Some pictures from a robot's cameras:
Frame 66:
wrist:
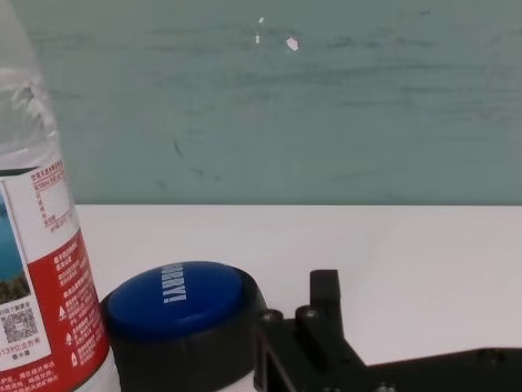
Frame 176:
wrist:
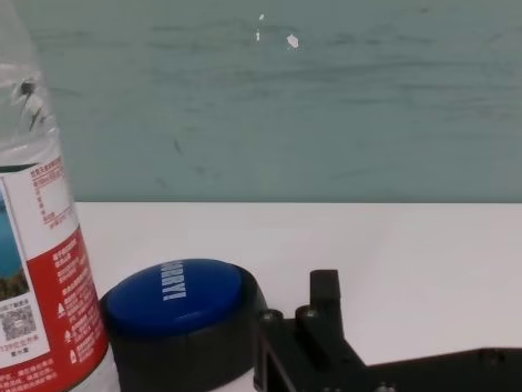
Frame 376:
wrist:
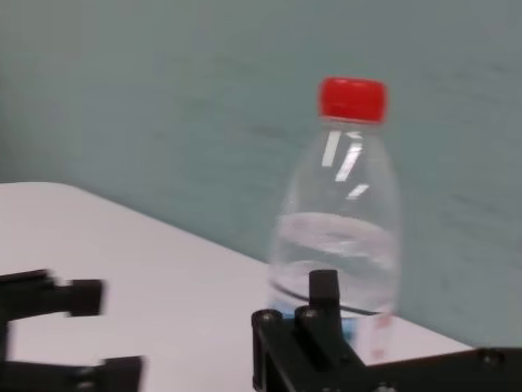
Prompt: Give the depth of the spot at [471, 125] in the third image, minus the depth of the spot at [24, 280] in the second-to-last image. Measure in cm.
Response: 32.6 centimetres

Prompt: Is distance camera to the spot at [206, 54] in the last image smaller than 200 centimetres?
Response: yes

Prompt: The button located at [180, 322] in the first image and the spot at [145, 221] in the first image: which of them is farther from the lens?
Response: the spot at [145, 221] in the first image

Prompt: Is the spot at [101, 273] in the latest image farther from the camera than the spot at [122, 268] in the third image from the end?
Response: yes

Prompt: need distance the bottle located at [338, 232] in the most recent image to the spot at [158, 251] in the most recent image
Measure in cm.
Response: around 45.3 centimetres

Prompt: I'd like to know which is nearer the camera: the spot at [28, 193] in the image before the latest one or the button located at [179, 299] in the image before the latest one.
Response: the spot at [28, 193] in the image before the latest one

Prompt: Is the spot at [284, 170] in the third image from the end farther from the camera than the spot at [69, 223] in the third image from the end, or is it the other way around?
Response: the spot at [284, 170] in the third image from the end

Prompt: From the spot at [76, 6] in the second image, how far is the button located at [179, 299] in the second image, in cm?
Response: around 30.6 centimetres

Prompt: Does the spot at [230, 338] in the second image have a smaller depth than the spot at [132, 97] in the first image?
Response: yes

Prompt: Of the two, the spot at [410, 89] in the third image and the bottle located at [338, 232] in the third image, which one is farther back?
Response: the spot at [410, 89] in the third image

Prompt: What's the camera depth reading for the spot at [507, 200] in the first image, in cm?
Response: around 46.6 centimetres

